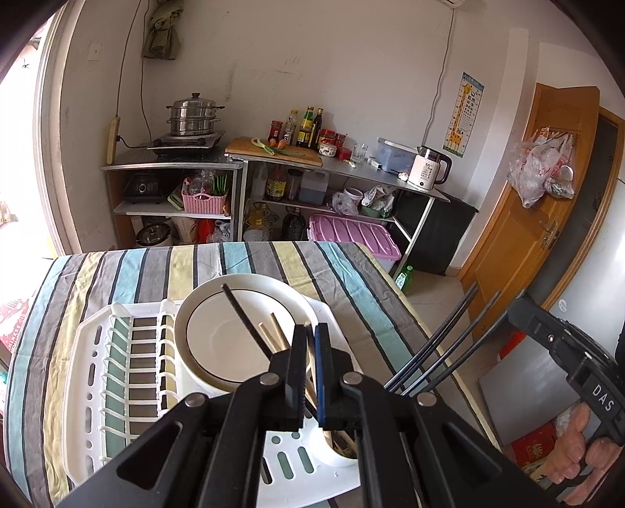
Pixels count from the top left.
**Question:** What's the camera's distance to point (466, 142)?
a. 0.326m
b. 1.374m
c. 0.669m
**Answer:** b

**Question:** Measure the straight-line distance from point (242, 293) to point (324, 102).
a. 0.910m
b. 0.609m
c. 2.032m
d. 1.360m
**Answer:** d

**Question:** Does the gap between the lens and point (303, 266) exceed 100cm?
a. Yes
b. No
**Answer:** b

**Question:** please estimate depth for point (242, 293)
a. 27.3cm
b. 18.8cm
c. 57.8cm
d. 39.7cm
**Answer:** a

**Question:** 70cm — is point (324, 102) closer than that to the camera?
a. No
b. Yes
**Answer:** a

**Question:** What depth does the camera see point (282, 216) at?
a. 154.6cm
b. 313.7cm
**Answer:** a

